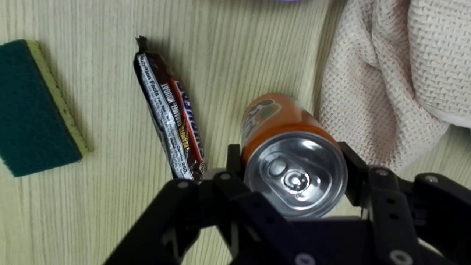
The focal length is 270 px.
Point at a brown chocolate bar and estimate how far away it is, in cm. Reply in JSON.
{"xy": [169, 105], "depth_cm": 22.1}
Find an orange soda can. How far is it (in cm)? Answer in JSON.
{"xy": [293, 161], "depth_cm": 14.3}
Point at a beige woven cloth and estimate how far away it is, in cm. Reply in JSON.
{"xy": [396, 80], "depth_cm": 19.4}
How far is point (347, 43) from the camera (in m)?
0.200
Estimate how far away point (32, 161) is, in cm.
24.4
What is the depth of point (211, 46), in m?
0.229
